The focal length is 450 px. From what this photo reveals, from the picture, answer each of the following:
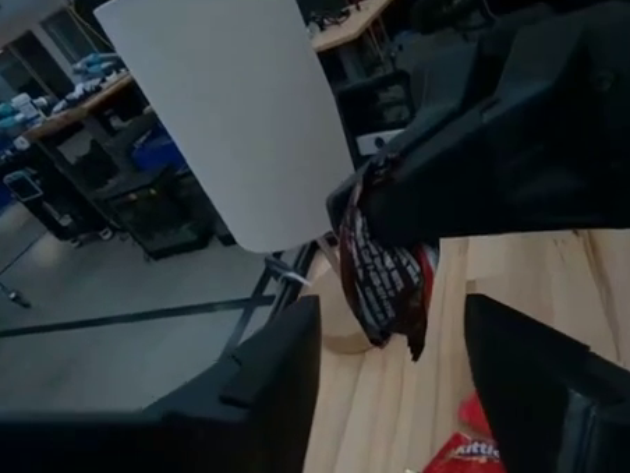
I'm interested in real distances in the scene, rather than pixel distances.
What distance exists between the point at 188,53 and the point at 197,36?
0.01 metres

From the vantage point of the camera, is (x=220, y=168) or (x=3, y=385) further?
(x=3, y=385)

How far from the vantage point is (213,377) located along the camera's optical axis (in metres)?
0.07

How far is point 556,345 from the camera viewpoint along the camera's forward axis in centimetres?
7.3

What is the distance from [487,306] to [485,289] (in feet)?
1.47

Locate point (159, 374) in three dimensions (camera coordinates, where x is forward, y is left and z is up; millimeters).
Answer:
(2145, 719, -642)

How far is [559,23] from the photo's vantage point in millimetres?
115

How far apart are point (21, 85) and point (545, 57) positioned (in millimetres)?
5382

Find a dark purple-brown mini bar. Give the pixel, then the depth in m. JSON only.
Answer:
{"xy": [385, 282], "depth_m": 0.106}

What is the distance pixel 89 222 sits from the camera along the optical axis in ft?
12.72

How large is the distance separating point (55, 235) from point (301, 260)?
13.520 ft

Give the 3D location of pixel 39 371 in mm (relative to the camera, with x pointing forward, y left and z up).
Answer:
(2678, 1574, -775)

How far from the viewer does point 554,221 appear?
0.392 feet

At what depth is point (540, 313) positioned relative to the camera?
1.477 ft

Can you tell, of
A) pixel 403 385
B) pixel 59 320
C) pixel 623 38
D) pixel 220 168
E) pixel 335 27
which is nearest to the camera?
pixel 623 38

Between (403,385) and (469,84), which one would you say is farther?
(403,385)

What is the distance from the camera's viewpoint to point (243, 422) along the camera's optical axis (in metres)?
0.06

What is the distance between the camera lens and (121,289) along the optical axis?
3.04 metres
